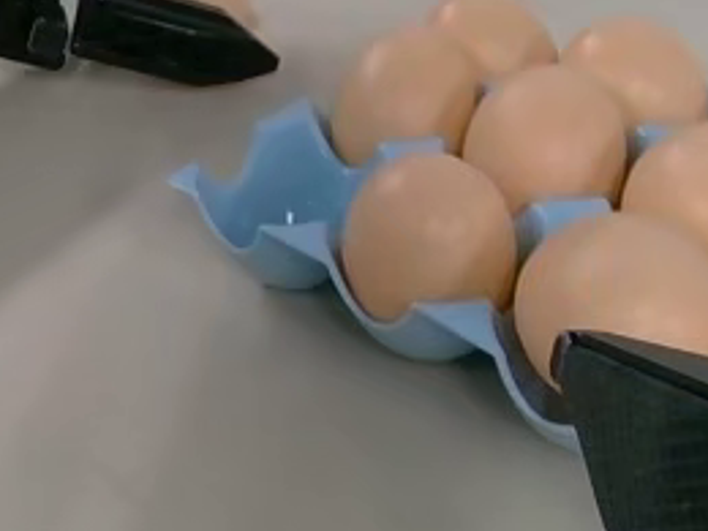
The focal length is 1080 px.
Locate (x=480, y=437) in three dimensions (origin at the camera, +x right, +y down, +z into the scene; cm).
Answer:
(2.8, 4.0, 26.0)

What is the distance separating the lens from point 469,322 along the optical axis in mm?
243

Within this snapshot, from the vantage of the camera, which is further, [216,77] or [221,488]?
[216,77]

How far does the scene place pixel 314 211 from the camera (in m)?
0.295

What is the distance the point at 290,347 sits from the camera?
278mm

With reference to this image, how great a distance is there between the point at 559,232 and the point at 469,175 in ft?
0.095

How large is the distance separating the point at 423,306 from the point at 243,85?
0.171 metres

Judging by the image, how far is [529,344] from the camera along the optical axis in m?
0.236

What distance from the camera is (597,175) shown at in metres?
0.279

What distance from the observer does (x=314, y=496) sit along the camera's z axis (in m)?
0.240

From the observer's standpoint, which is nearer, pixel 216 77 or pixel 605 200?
pixel 605 200

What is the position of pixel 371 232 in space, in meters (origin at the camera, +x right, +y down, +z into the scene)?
(0.003, -0.007, 0.253)

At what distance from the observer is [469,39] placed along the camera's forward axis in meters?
0.322

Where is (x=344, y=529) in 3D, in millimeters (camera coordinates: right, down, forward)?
(-3, 57, 233)

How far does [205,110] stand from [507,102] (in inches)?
5.07

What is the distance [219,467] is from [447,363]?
67mm

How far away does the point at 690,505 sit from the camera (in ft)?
0.287

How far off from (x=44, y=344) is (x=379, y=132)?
0.349 feet

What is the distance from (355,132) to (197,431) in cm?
9.8

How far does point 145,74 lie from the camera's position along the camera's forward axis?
394 millimetres
